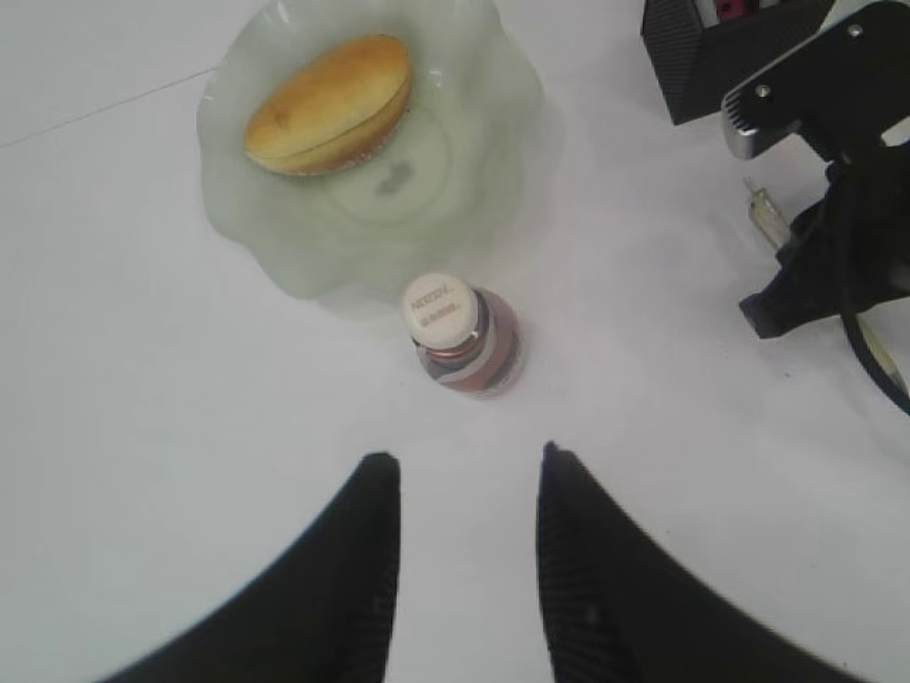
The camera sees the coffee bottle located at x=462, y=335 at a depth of 294 millimetres.
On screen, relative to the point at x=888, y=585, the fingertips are higher.
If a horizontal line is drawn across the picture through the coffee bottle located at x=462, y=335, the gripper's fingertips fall below it.
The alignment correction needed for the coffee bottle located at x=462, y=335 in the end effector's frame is 1 millimetre to the left and 40 millimetres down.
